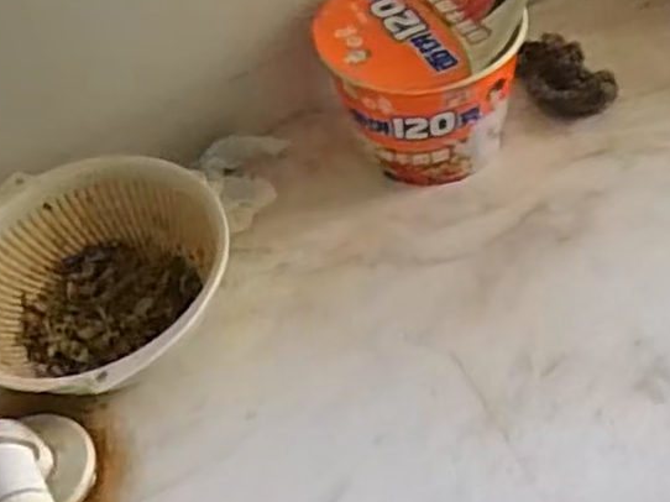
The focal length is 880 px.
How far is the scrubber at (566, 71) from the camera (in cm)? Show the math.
Opposite edges: (524, 43), (602, 112)
Actual size: about 8.3 cm
Size in the image = sqrt((602 - 524)^2 + (112 - 43)^2) = 104 px
Depth = focal length * actual size / size in the image = 880 * 8.3 / 104 = 70.2 cm
